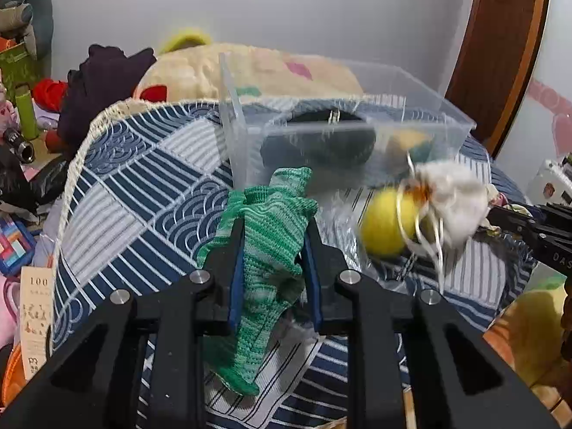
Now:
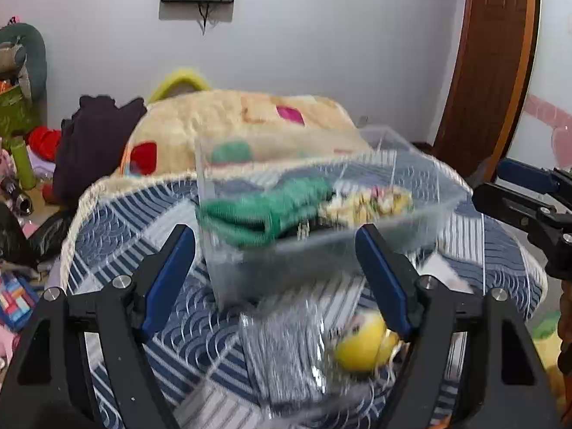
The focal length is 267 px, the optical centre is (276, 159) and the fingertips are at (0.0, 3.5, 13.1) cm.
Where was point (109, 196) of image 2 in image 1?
[124, 115]
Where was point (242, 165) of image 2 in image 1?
[257, 96]
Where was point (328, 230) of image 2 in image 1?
[357, 121]
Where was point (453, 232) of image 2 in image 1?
[461, 165]
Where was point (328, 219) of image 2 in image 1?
[355, 115]
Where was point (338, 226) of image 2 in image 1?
[364, 120]
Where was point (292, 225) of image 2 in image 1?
[324, 111]
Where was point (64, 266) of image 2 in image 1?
[70, 181]
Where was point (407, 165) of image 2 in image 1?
[416, 109]
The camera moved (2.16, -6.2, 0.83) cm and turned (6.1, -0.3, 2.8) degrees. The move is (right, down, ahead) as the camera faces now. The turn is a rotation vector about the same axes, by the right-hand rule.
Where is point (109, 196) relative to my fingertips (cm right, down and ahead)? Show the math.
In image 1: (124, 115)
Lens distortion: too large to triangulate
Estimated depth ~ 29.4 cm
Right of the camera ~ -21.5 cm
Down from the camera ~ 4.8 cm
Offset = (right, down, depth) - fingertips = (-21.5, 4.8, 29.4) - (0.0, 3.5, 13.1) = (-21.5, 1.3, 16.3) cm
Between the fingers? no
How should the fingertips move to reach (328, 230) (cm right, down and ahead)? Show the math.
In image 1: (357, 121)
Lens distortion: small
With the camera's turn undone = (357, 121) rotated by (-6.1, 0.3, -2.8) degrees = (356, 146)
Shift in y = 146 - 230 = -84 px
Pixels from centre = 146 - 159 = -13 px
Depth = (focal length * move down - pixels from centre * move ahead) / shift = (267 * (-6.2) - (-13) * 0.83) / (-84) = (-1655.4 - (-10.79)) / (-84) = -1644.61 / (-84) = 19.6 cm
Right of the camera ~ 4.0 cm
Down from the camera ~ 5.5 cm
Offset = (right, down, depth) - fingertips = (4.0, 5.5, 19.6) - (0.0, 3.5, 13.1) = (4.0, 2.0, 6.5) cm
Between the fingers? no
